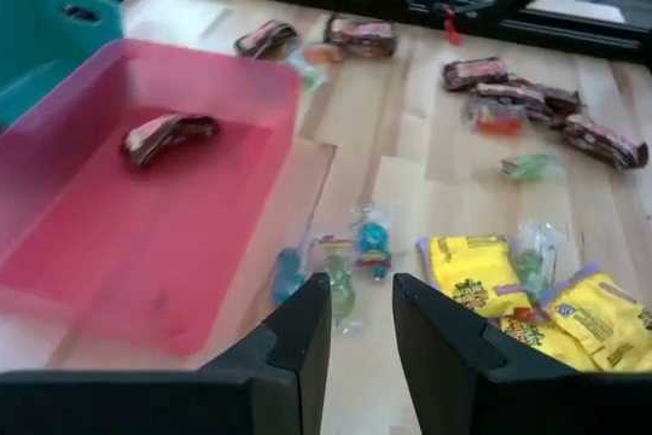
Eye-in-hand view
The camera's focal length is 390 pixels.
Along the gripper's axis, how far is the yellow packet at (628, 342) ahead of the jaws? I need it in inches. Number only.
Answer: 4.7
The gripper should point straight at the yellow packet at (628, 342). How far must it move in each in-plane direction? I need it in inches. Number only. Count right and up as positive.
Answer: (7.5, -4.3)
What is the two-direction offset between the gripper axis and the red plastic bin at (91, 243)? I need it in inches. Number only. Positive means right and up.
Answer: (-7.7, -2.5)
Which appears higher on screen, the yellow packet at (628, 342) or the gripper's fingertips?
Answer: the gripper's fingertips
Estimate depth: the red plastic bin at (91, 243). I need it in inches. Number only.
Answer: 11.9
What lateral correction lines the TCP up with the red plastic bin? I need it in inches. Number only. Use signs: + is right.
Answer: -7.7
